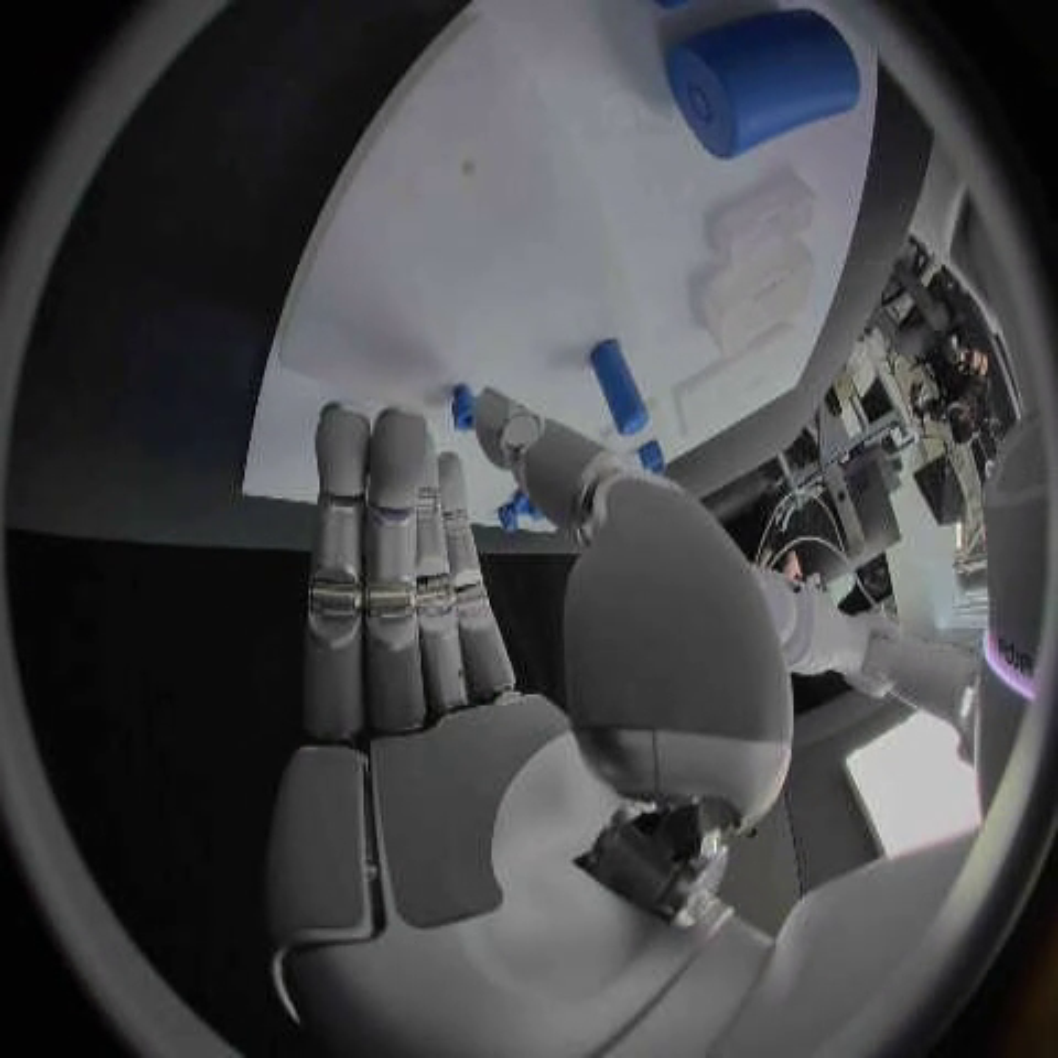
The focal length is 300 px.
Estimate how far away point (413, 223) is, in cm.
7.2
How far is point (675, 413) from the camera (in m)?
0.24
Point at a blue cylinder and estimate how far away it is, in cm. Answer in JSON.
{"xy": [611, 369], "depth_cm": 13.1}
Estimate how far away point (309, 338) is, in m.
0.09
